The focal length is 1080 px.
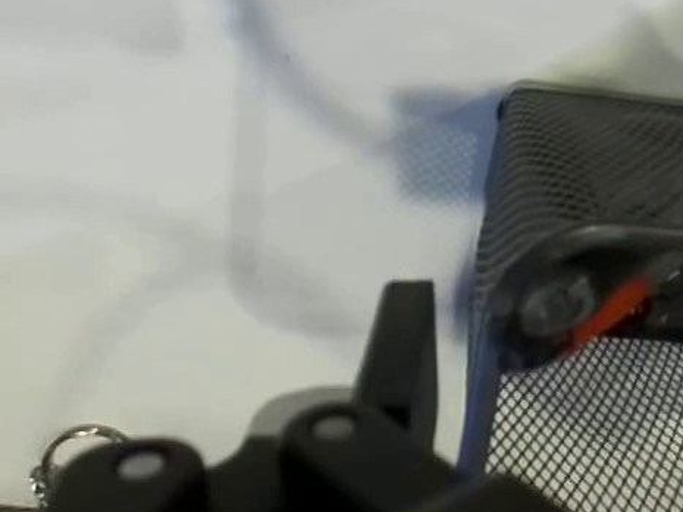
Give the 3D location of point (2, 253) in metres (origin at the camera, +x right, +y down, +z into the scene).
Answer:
(-0.084, -0.001, 0.291)

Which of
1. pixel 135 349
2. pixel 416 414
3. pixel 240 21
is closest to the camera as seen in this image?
pixel 416 414

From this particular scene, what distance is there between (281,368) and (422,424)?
0.586 feet

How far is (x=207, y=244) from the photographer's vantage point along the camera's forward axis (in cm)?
28.9

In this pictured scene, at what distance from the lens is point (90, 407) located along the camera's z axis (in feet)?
1.031

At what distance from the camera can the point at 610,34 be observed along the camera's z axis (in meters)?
0.259

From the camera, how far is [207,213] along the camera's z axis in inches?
11.21

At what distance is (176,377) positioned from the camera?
1.014 feet

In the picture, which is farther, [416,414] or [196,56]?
[196,56]

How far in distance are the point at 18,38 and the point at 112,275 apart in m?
0.065

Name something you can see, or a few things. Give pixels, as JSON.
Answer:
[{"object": "red pen", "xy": [610, 316]}]

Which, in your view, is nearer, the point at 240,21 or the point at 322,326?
the point at 240,21

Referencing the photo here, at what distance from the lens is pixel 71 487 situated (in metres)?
0.112

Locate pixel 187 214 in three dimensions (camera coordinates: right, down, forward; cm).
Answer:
(-3.8, -1.1, 28.5)

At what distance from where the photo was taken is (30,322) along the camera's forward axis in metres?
0.301

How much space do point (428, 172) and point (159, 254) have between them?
0.238 feet

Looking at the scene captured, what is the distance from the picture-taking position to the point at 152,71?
267 millimetres

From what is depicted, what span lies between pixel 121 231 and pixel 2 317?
0.041 m
